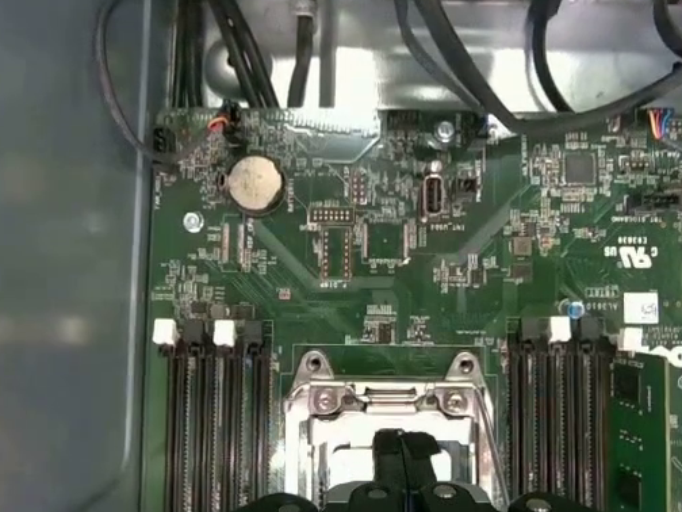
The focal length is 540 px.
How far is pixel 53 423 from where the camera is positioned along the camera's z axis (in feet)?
0.491

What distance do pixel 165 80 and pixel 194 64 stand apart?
0.046 ft

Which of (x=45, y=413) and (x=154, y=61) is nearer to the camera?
(x=45, y=413)

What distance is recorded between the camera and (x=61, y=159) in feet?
0.496

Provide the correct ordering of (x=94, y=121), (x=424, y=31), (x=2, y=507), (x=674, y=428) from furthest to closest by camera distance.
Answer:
(x=424, y=31) > (x=674, y=428) > (x=94, y=121) > (x=2, y=507)

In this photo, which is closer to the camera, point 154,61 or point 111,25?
point 111,25

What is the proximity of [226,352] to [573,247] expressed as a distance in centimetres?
13.4

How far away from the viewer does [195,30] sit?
22.6 centimetres

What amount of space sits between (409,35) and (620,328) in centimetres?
14.3

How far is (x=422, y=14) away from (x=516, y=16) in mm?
95

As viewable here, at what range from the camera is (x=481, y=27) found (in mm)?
219

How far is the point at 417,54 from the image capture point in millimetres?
219

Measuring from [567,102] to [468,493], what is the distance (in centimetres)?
15.8

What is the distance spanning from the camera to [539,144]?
202mm

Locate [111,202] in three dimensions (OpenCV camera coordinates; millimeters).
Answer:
(-76, -18, 181)

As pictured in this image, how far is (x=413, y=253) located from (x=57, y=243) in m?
0.116

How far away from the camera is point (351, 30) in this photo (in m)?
0.222

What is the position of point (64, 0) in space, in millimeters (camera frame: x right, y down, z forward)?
(-76, -70, 150)

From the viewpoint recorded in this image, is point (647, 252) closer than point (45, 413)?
No

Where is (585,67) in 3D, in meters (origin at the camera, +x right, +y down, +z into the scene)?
(0.102, -0.078, 0.216)

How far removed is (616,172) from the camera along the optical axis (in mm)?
199

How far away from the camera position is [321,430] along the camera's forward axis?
0.192m

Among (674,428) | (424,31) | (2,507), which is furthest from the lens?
(424,31)
